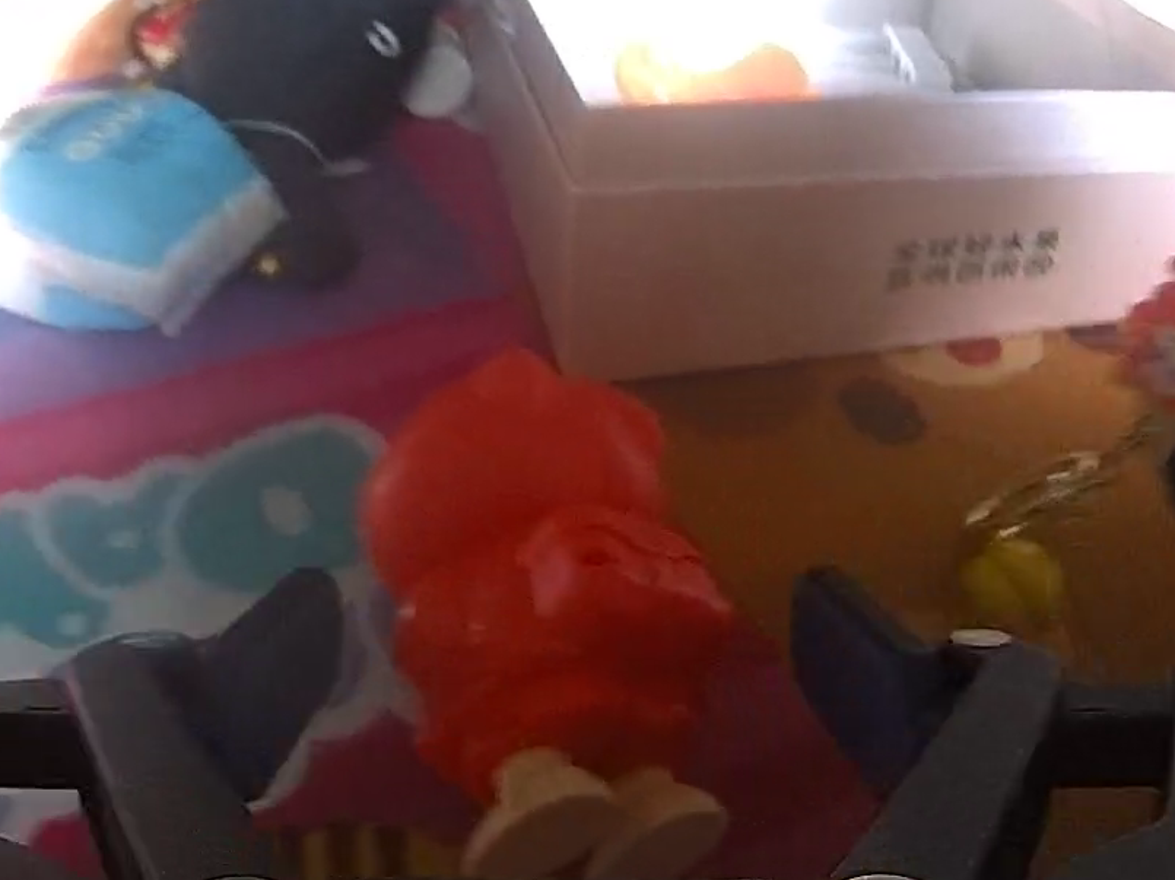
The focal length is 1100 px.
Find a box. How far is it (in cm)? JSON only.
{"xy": [1086, 146], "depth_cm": 23.7}
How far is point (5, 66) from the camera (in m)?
0.383
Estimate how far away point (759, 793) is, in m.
0.165
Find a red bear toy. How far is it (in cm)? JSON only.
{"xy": [559, 634], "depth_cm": 13.8}
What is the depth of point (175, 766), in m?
0.076
